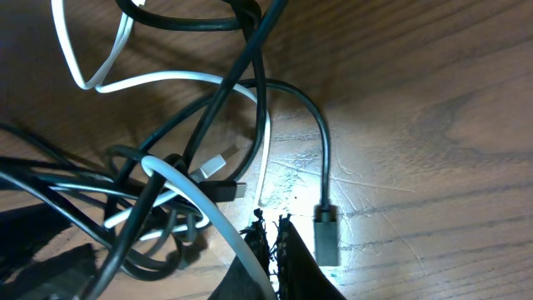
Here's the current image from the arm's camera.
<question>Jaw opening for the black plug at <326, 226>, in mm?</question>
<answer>14 mm</answer>
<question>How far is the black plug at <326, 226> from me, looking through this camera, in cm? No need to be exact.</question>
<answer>17 cm</answer>
